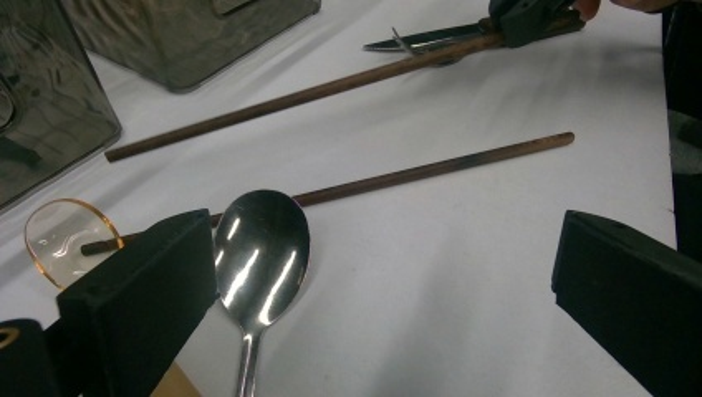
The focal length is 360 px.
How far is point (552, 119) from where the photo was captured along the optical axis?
0.750 ft

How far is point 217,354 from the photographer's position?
123 mm

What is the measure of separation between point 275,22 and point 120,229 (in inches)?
6.76

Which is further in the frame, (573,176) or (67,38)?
(573,176)

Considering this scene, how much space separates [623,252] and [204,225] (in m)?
0.084

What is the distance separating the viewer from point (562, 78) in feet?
0.858

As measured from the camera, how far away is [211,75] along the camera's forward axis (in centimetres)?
21.8

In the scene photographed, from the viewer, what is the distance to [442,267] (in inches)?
6.05

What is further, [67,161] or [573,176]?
[573,176]

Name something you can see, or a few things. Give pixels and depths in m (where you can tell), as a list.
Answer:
- clear amber plastic spoon [67, 237]
- metal spoon [260, 248]: 0.134 m

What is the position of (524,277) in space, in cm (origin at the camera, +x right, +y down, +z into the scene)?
(7.5, 3.4, 15.5)

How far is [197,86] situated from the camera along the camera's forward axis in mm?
212

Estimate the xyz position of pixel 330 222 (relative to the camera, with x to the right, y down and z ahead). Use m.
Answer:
(-0.009, 0.011, 0.162)

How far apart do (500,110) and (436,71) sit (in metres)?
0.052

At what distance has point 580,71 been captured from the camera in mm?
270

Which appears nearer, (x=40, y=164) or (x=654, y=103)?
(x=40, y=164)

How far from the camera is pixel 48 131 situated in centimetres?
14.9

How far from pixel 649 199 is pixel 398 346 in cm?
16.5
